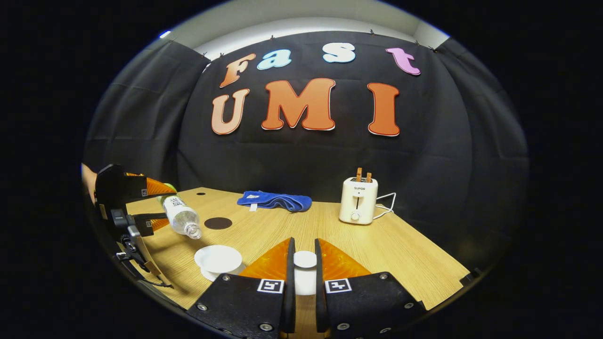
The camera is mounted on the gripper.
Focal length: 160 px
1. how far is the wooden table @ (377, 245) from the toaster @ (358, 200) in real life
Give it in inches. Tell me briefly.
It comes to 7.1in.
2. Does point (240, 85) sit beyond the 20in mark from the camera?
Yes.
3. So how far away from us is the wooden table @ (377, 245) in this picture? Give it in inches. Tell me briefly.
That's 12.6in.
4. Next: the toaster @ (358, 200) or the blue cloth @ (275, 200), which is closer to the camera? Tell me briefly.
The toaster, it seems.
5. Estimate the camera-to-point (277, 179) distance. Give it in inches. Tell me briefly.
Around 29.9in.
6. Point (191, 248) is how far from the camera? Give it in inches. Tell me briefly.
Depth: 9.7in.
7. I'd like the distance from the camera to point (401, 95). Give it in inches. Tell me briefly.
Around 20.5in.
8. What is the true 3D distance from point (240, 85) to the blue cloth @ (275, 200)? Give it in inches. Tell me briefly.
Estimated: 32.4in.
